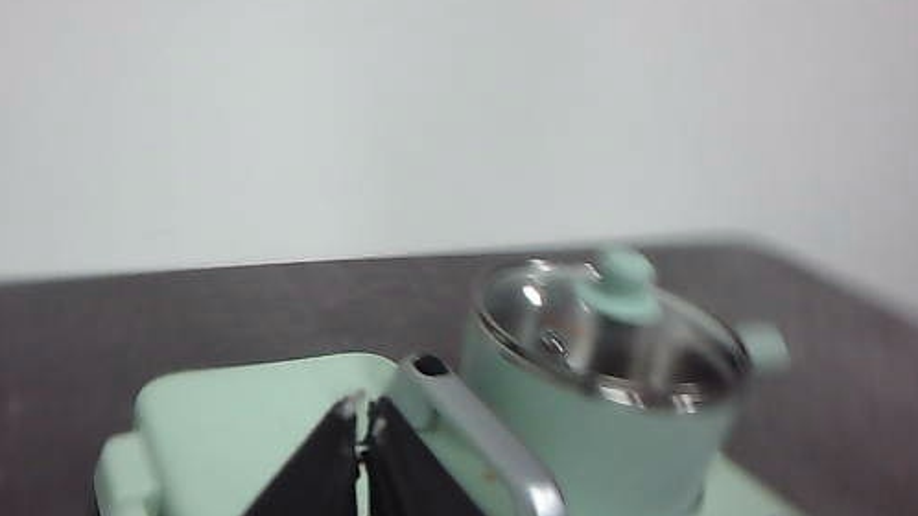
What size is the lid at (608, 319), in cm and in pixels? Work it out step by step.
Actual size ≈ 15.4 cm
Edges: (489, 274), (747, 373)
Apparent size = sqrt((747 - 489)^2 + (373 - 274)^2) = 276 px
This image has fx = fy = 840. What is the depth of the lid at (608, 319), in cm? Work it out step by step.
Depth = focal length * actual size / apparent size = 840 * 15.4 / 276 = 46.9 cm
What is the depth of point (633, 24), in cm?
94.1
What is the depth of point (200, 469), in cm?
40.4
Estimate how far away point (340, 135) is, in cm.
83.5
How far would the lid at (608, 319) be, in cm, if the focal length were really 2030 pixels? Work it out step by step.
Depth = focal length * actual size / apparent size = 2030 * 15.4 / 276 = 113.3 cm
